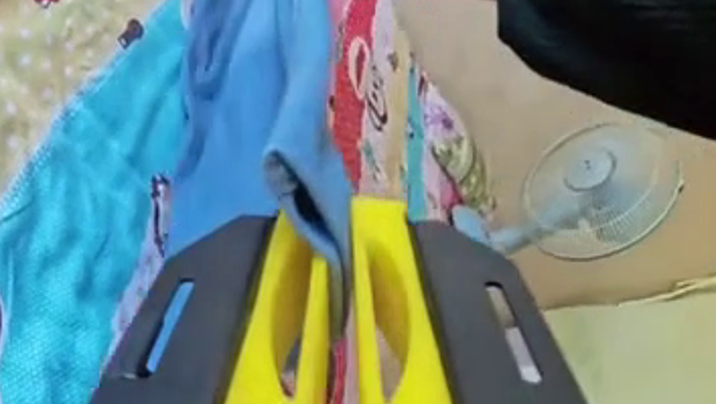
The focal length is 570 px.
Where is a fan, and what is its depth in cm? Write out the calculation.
Location: (603, 189)
Endpoints: (559, 142), (605, 255)
Apparent span = √((605 - 559)² + (255 - 142)²) = 122 px
Actual span ≈ 32.4 cm
Depth = focal length · actual span / apparent span = 570 · 32.4 / 122 = 151.4 cm
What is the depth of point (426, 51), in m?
1.678
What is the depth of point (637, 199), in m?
1.385
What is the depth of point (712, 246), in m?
2.106
